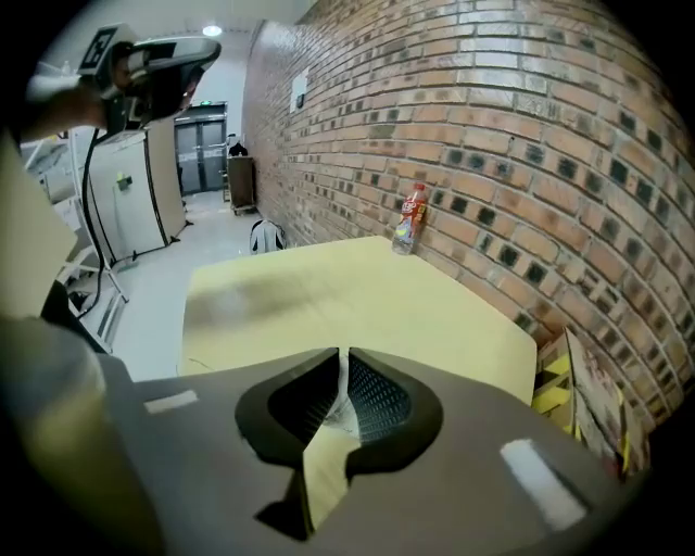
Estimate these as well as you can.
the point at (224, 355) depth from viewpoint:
6.6 in
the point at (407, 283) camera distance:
14.3 in
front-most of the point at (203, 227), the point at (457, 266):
the point at (457, 266)
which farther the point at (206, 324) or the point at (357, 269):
the point at (357, 269)
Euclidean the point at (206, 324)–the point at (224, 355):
2.7 in
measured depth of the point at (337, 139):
25.3 in
